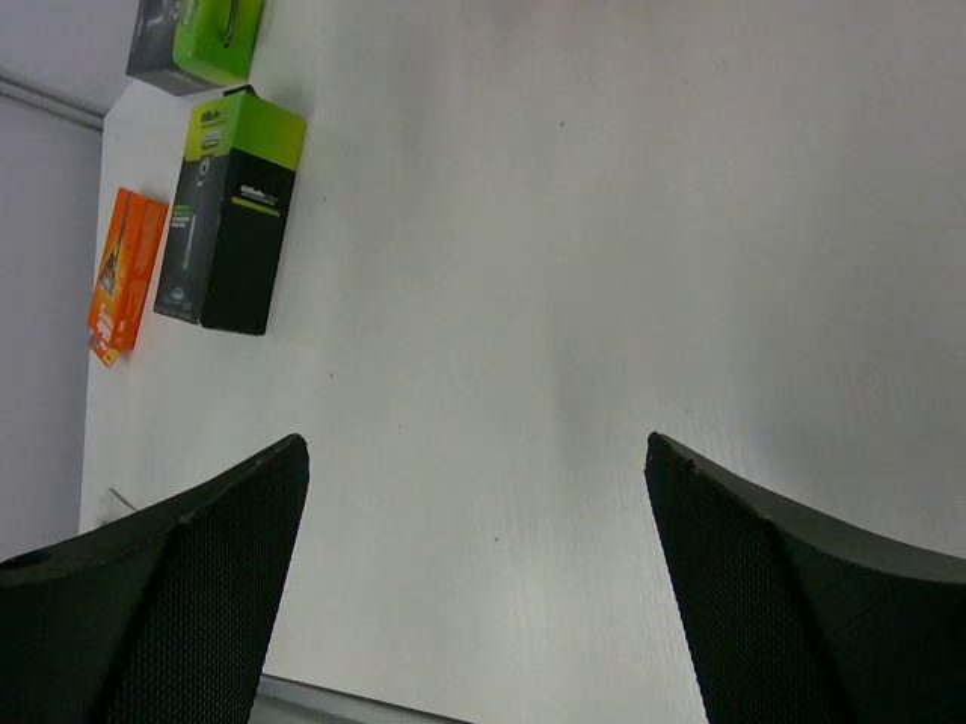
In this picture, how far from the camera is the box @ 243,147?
Around 44.4 centimetres.

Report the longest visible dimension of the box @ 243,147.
Around 18.0 centimetres.

